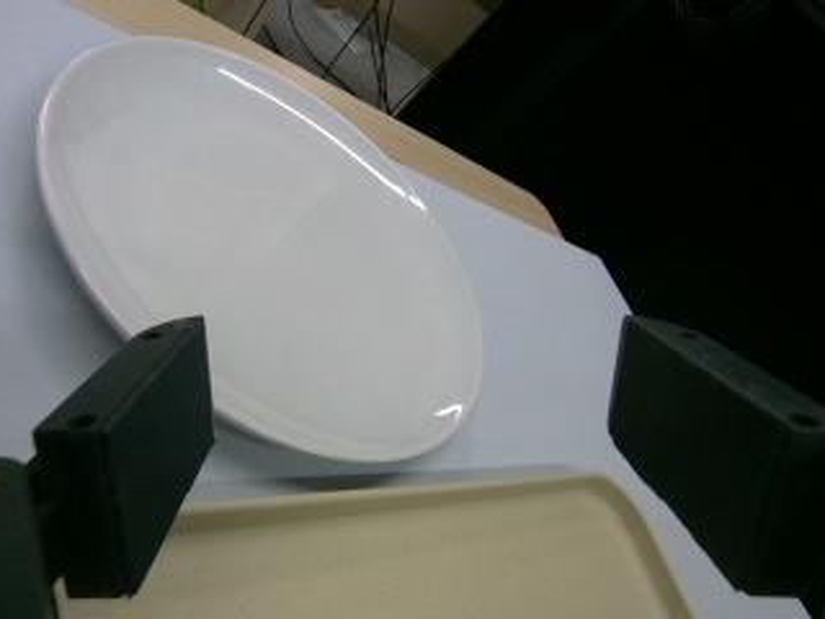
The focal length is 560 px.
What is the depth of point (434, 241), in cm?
30.2
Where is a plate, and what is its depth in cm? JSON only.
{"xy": [264, 259], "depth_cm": 23.4}
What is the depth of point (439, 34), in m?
1.50
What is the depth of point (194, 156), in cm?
23.9
